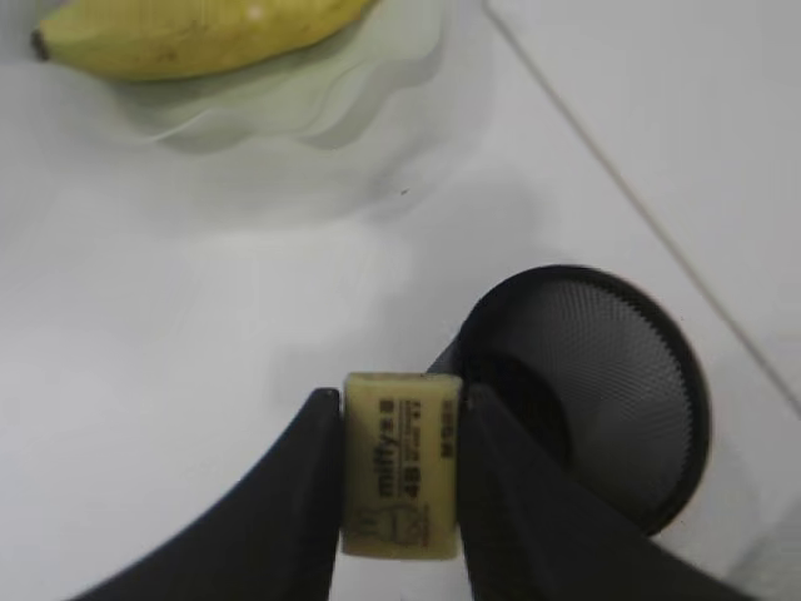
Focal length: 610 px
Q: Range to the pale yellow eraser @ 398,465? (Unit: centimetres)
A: ~11.1cm
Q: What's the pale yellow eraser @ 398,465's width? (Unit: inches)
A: ~0.8in
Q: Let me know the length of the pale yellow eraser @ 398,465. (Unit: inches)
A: ~1.3in
